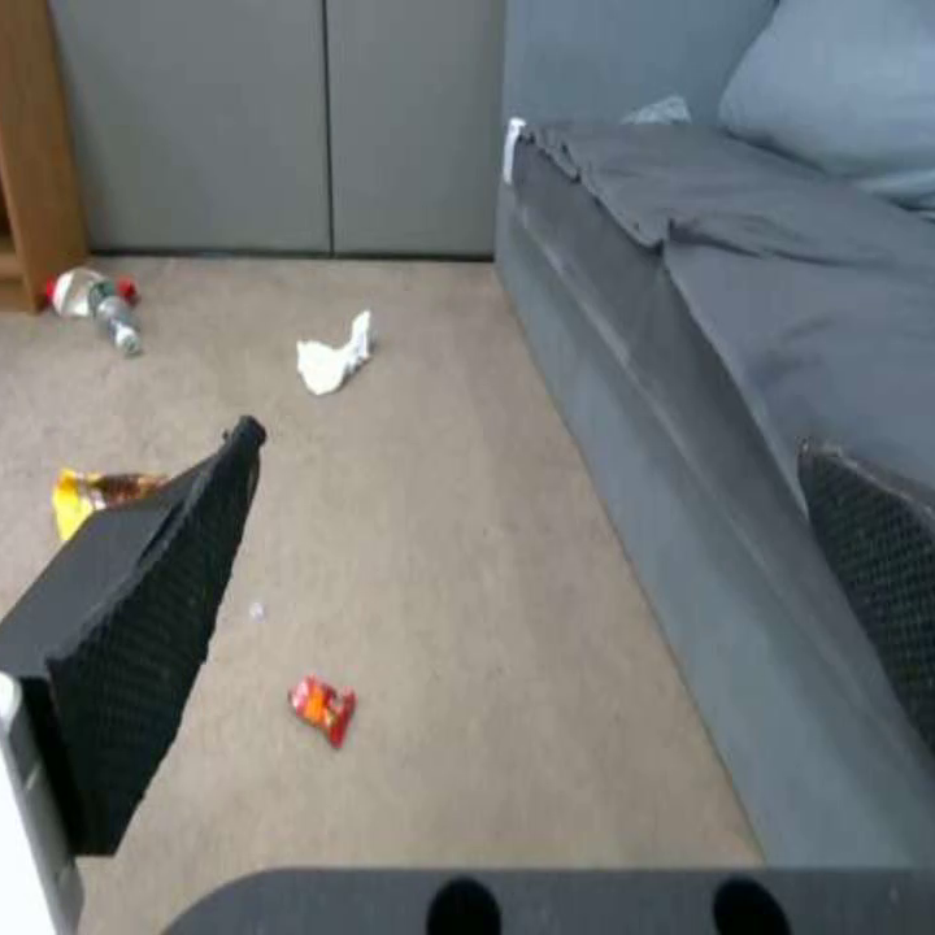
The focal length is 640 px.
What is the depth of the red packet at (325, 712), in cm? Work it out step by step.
Real size: about 5.7 cm
Edges: (289, 698), (349, 721)
Size in the image = sqrt((349 - 289)^2 + (721 - 698)^2) = 64 px
Distance from the camera = focal length * real size / size in the image = 640 * 5.7 / 64 = 57.0 cm
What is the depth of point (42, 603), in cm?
8.0
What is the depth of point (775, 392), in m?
0.416
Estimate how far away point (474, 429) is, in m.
0.973
